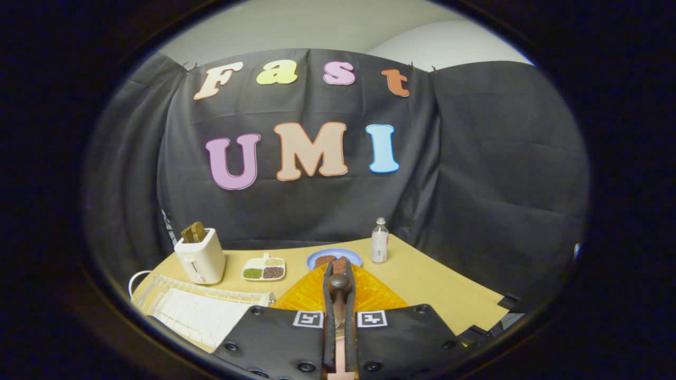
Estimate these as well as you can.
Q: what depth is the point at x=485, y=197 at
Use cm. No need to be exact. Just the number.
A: 70
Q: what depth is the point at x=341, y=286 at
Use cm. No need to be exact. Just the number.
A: 9
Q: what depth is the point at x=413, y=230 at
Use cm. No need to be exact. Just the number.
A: 104
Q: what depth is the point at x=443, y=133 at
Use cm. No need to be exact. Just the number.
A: 96
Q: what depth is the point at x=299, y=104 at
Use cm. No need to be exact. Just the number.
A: 80
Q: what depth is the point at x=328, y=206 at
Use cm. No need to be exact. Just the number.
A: 93
